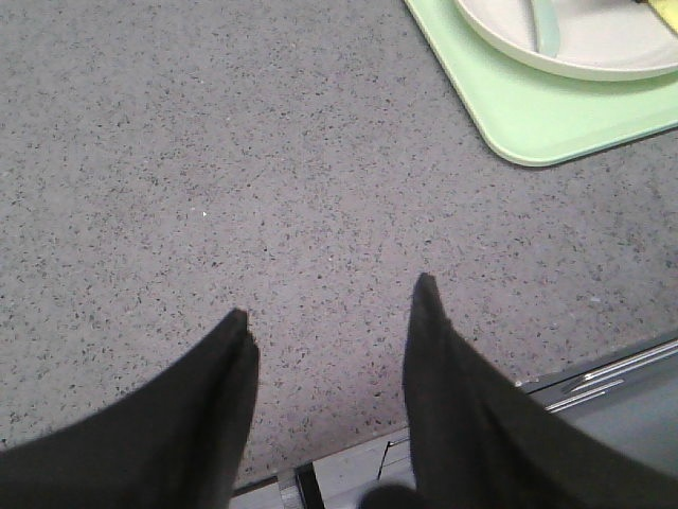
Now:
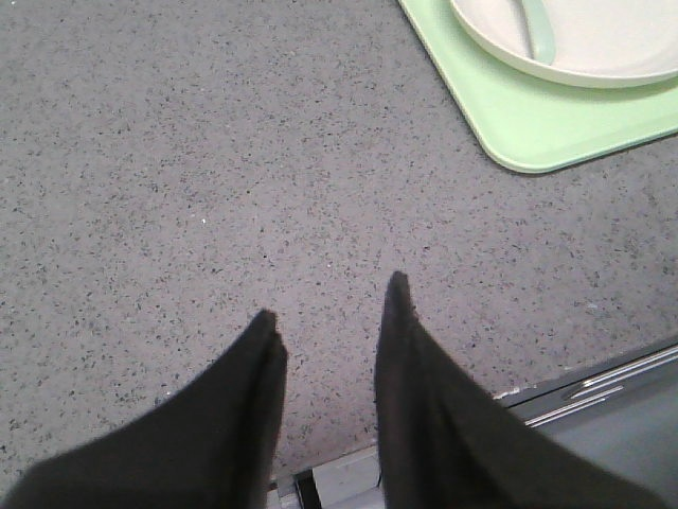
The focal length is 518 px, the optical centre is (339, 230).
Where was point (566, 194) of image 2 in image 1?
[569, 187]
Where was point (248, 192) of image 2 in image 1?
[249, 185]
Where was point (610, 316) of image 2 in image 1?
[613, 310]
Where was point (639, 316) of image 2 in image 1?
[641, 310]
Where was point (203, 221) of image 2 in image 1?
[204, 214]
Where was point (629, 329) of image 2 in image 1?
[632, 322]
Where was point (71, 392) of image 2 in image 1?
[71, 386]
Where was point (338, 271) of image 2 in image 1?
[339, 265]
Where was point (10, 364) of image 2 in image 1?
[9, 357]
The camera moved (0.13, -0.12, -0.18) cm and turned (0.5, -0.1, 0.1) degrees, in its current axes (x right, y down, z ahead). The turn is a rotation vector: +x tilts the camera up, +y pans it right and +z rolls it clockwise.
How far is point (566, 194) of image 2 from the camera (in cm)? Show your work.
Same point in image 1: (569, 187)
Lens distortion: small
Without the rotation = (569, 187) rotated by (-0.5, 0.1, -0.1) degrees = (570, 191)
Shift in x = 570 - 566 = 4 px, too small to triangulate
Depth by eye ~ 34.5 cm
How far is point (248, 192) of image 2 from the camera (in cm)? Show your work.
Same point in image 1: (249, 185)
Lens distortion: small
Without the rotation = (249, 185) rotated by (-0.5, 0.1, -0.1) degrees = (250, 190)
Shift in x = 250 - 248 = 2 px, too small to triangulate
Depth by eye ~ 35.9 cm
